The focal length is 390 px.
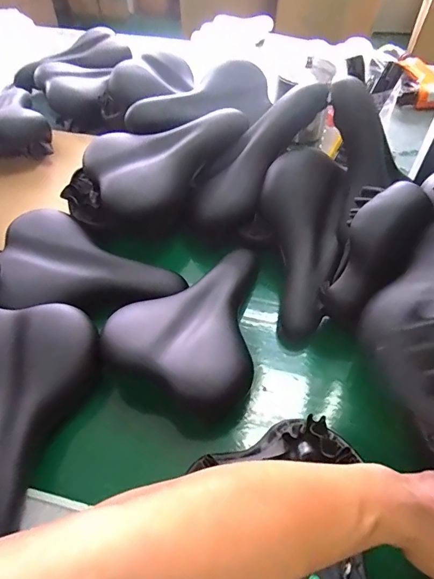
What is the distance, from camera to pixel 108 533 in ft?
0.54

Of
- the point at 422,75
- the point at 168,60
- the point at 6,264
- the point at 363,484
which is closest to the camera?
the point at 363,484

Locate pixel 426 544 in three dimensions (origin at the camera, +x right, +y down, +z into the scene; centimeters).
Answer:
(13.9, 16.9, 26.0)

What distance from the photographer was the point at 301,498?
0.22 m

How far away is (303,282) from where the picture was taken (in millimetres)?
502

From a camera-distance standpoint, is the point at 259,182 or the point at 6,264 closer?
the point at 6,264

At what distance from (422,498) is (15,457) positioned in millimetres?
348

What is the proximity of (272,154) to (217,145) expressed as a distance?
0.10 meters

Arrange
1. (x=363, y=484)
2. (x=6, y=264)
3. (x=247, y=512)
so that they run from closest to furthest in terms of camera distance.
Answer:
(x=247, y=512)
(x=363, y=484)
(x=6, y=264)

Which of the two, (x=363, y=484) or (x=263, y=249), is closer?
(x=363, y=484)

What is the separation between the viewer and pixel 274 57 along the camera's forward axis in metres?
1.73

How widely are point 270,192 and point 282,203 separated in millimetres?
21

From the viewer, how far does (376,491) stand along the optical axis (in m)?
0.25

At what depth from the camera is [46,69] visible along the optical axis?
2.689 feet

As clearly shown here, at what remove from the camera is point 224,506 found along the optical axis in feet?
0.64

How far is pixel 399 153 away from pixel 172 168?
449 millimetres

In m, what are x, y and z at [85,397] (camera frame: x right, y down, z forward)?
(-0.149, 0.123, 0.445)

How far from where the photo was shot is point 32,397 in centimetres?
39.7

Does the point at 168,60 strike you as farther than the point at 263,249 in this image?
Yes

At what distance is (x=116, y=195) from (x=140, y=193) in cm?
3.5

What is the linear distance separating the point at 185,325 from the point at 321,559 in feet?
0.87

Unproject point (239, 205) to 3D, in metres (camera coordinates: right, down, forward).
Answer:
(0.031, -0.116, 0.546)

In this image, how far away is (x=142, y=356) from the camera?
400 mm
